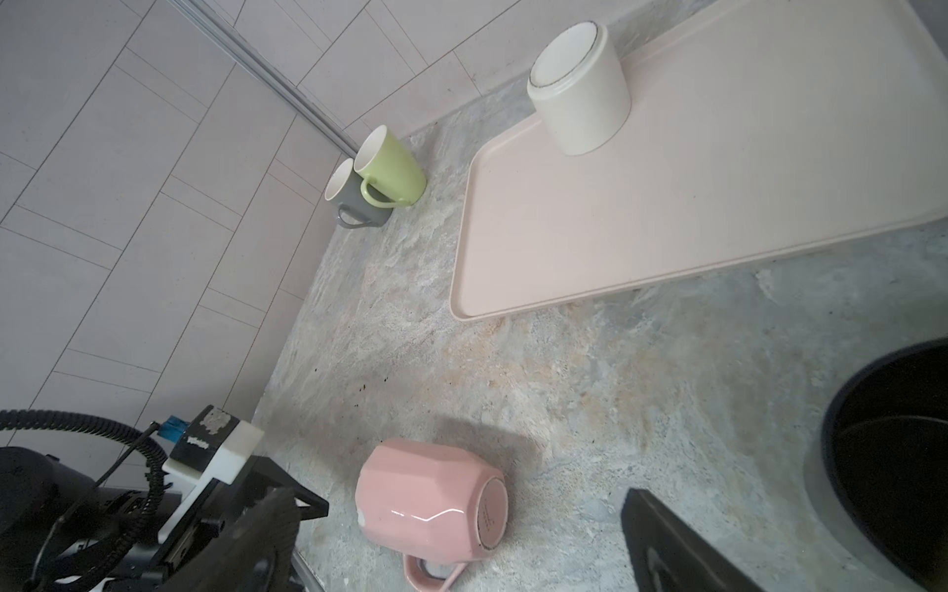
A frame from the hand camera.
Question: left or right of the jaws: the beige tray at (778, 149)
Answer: Right

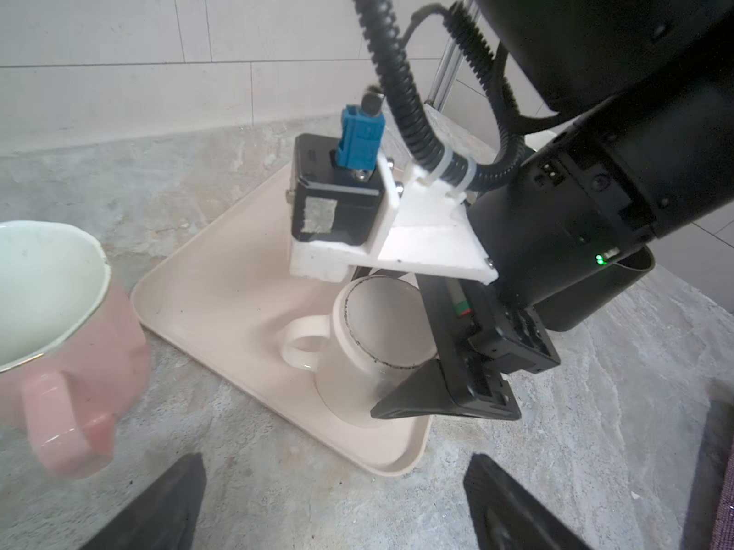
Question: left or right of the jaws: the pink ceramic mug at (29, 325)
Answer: Left

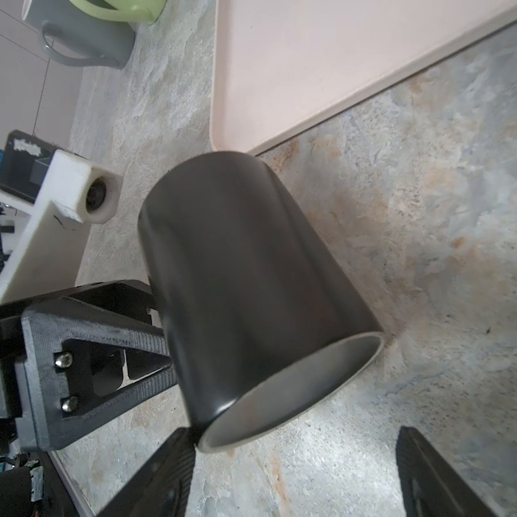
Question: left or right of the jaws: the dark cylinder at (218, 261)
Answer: Left

